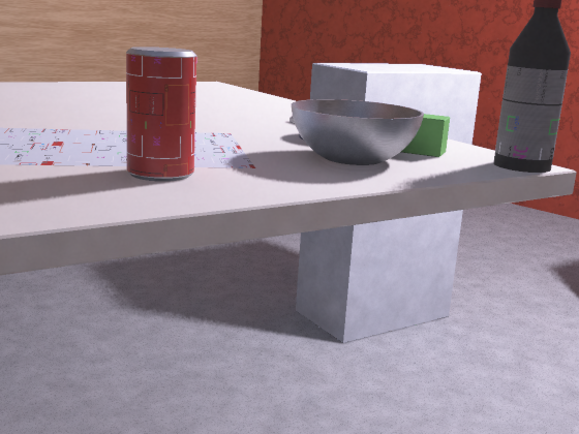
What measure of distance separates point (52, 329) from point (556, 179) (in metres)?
1.749

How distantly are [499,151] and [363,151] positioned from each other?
0.183m

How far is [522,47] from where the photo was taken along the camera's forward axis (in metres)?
0.803

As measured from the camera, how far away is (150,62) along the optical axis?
64.6 centimetres

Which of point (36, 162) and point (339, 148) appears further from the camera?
point (339, 148)

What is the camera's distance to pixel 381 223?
2.159 m

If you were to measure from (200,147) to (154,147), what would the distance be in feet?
0.614

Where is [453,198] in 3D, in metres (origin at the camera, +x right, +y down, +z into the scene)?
(0.173, -0.019, 0.749)

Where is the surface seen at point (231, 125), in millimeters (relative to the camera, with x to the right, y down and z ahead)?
(-84, -132, 1021)

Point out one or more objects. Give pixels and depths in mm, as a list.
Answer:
- can (160, 113): 659 mm
- bottle (534, 91): 803 mm
- bowl (356, 132): 759 mm

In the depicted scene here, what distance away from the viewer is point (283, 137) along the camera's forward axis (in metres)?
0.950

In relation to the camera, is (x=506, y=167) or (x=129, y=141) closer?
(x=129, y=141)

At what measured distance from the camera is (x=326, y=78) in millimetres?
2137

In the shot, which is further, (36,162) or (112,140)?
(112,140)

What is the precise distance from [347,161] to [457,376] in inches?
55.90

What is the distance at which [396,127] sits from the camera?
765 millimetres

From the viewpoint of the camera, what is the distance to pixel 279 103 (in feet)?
4.215

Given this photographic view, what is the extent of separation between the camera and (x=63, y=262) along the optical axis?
0.532 metres
